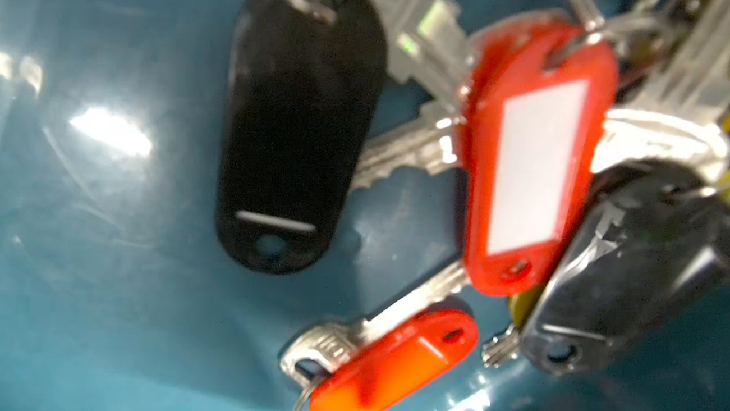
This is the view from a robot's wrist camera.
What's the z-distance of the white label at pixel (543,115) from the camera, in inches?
It's 2.3 in away.

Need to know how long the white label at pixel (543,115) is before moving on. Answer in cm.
2.7 cm, roughly.

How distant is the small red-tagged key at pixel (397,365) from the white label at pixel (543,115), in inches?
About 2.3 in apart.

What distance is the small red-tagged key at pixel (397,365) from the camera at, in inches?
The small red-tagged key at pixel (397,365) sits about 3.6 in away.

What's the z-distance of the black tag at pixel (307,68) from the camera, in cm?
Depth: 5.4 cm.

